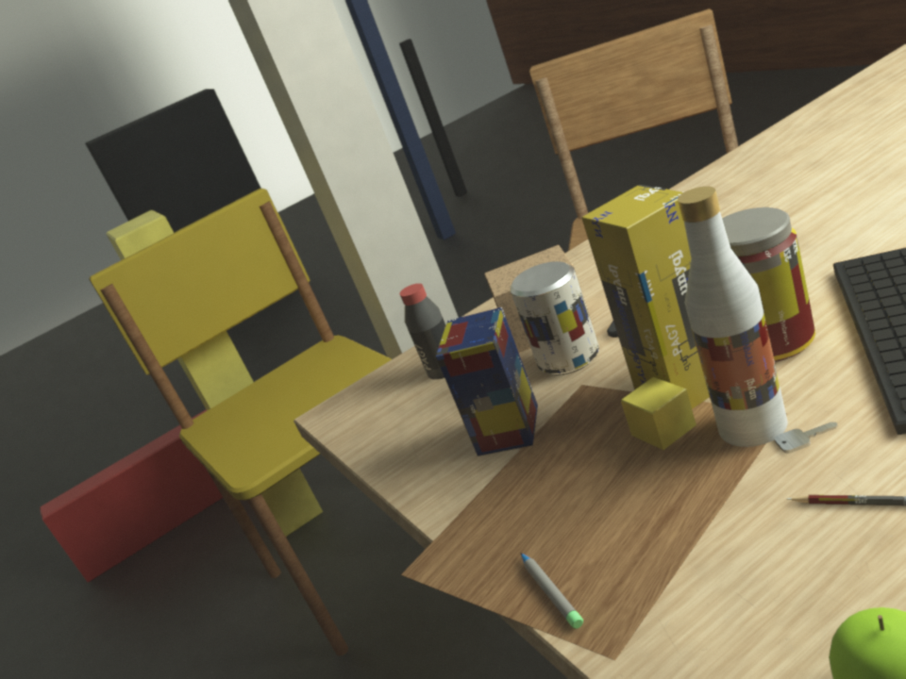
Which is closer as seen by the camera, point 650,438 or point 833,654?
point 833,654

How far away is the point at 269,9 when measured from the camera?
1793 mm

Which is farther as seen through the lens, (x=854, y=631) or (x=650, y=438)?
(x=650, y=438)

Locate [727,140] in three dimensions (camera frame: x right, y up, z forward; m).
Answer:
(0.639, 0.463, 2.053)

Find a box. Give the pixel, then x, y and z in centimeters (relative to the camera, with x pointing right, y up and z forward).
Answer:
[648,285], at (17.5, 4.8, 78.6)

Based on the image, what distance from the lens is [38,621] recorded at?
2354mm

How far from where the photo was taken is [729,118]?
2.027m

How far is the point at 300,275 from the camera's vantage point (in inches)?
79.67

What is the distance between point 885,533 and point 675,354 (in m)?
0.245

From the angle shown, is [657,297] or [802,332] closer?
[657,297]

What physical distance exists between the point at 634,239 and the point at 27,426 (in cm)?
346.7

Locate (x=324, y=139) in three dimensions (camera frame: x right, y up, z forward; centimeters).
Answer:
(-28.0, 43.5, 191.3)

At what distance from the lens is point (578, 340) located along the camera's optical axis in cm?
97.0

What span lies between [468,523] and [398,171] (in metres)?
1.330

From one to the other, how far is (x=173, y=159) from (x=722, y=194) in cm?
287.6

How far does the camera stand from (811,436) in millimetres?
757

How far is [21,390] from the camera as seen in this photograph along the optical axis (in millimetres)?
4051

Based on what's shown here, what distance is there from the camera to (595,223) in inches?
31.46

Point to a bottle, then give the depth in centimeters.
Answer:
(424, 326), 105.0 centimeters
